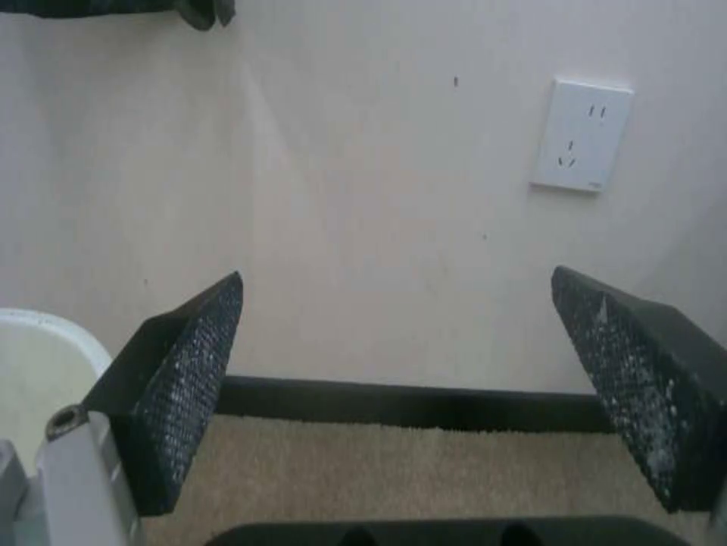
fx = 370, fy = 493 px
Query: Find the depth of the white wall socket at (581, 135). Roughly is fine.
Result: Roughly 41 cm.
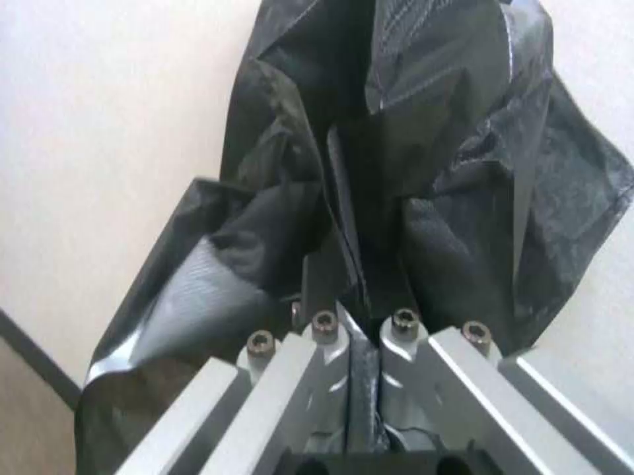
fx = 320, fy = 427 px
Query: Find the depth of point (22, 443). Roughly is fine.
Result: Roughly 59 cm.
